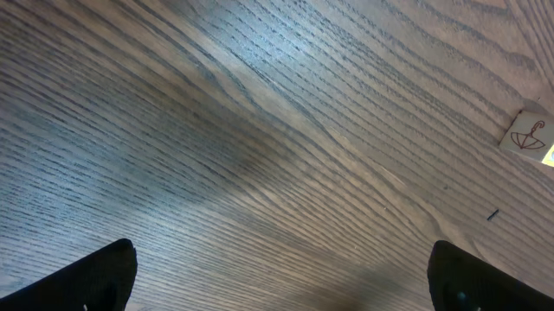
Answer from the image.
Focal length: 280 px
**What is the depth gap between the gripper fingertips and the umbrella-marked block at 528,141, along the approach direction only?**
4.5 in

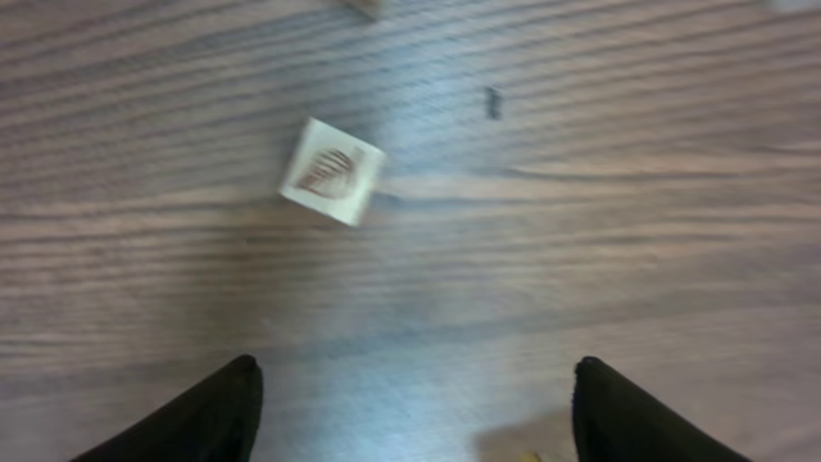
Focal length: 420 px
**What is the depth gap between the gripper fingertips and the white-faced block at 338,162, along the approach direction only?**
3.0 in

